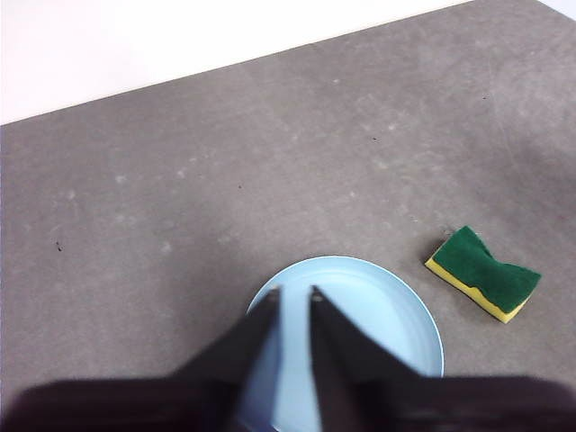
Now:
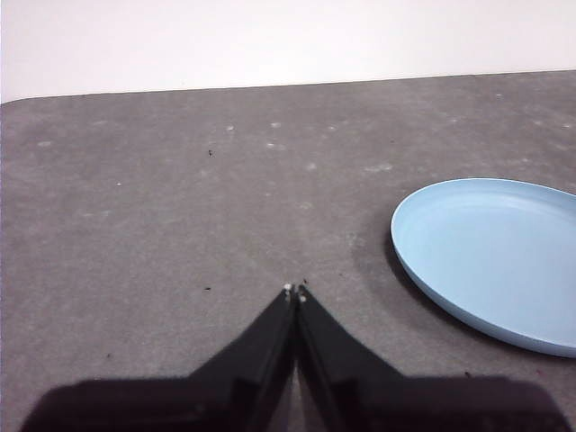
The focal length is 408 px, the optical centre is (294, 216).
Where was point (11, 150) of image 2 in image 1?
out of view
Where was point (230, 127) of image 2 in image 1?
[72, 193]
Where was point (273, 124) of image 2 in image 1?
[118, 178]
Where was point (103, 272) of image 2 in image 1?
out of view
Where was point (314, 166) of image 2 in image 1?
[169, 245]
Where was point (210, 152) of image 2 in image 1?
[58, 246]
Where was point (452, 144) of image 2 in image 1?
[293, 181]
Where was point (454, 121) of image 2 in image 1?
[295, 138]
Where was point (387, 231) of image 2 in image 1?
hidden
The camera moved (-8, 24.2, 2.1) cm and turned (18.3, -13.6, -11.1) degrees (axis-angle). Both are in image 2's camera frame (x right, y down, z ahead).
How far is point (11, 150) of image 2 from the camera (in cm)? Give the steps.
Same point in image 1: out of view, so can't triangulate
Depth ≈ 51.9 cm
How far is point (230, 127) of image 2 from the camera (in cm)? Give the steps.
Same point in image 1: (72, 193)
Lens distortion: small
Corrected for the turn = (72, 193) rotated by (-18.3, 13.6, 11.1) degrees = (178, 291)
Shift in y = 291 - 127 = 164 px
Pixels from centre = 291 - 216 = 75 px
Depth = (focal length × move down - pixels from centre × move ahead) / shift = (408 × 24.2 - 75 × 2.1) / 164 = (9873.6 - 157.5) / 164 = 9716.1 / 164 = 59.2 cm
